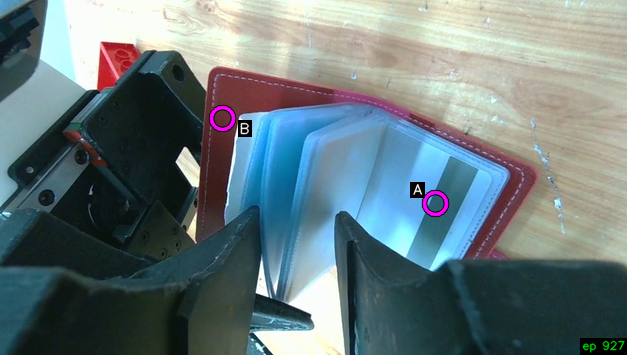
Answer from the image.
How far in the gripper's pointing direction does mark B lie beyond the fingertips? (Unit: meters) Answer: 0.032
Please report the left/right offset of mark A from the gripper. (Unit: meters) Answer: 0.062 to the right
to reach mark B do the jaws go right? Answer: No.
